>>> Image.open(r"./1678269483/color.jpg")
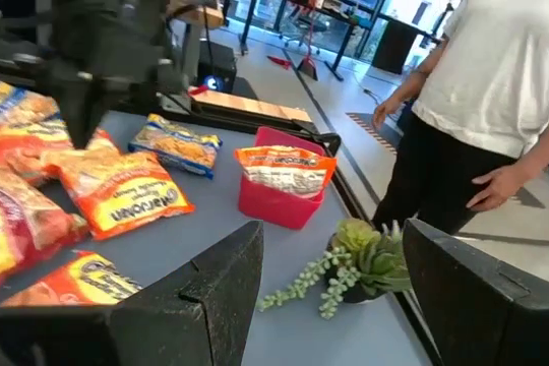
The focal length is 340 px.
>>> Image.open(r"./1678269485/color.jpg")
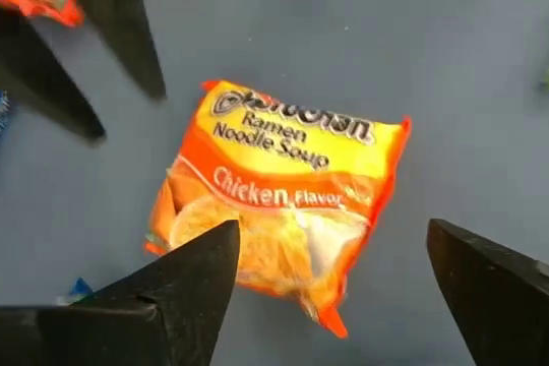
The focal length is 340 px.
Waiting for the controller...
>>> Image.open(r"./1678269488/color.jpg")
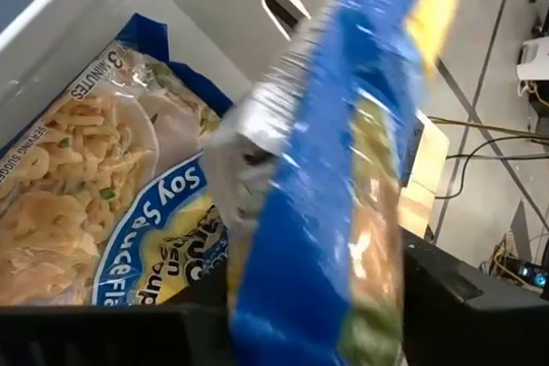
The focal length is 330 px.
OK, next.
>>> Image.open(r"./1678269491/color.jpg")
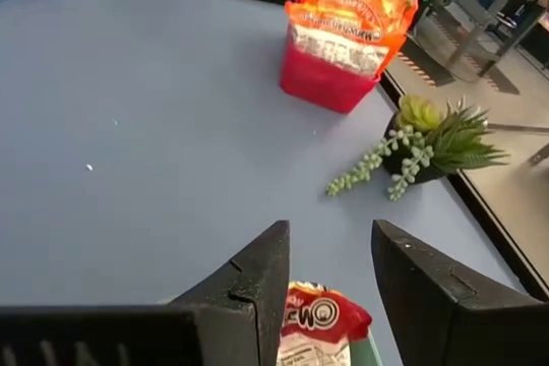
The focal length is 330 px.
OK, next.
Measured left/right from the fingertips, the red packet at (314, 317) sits 0.6 cm to the left.
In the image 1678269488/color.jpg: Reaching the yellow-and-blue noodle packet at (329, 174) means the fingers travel 0.6 cm to the left, 3.4 cm up and 3.5 cm back.
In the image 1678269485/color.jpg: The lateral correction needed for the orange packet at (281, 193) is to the left.
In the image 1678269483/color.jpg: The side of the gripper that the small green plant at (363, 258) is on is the right.
